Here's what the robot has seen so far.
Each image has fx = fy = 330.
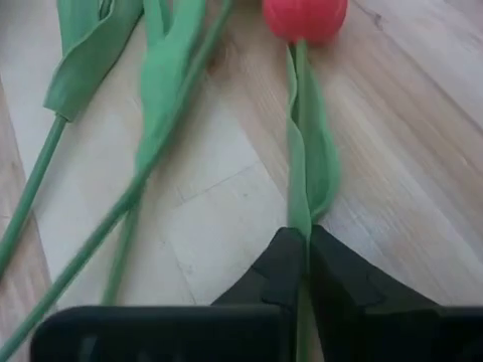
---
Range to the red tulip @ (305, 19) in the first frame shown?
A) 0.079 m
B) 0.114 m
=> B) 0.114 m
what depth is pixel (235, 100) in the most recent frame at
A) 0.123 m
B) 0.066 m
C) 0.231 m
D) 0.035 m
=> A) 0.123 m
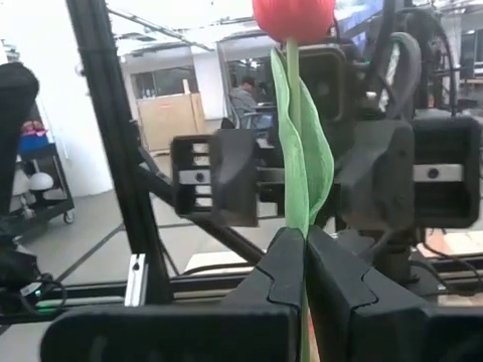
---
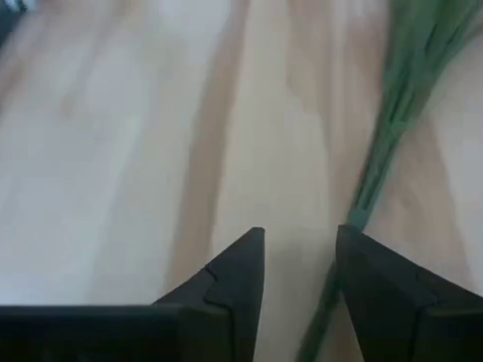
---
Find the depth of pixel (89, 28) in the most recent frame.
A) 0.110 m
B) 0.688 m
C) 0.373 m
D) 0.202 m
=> D) 0.202 m
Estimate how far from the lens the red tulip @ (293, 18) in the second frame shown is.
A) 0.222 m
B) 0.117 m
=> B) 0.117 m
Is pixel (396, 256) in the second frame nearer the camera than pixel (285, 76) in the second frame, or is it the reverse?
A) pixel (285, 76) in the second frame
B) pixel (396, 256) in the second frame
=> A) pixel (285, 76) in the second frame
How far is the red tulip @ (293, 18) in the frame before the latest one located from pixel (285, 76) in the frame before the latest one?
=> 0.021 m
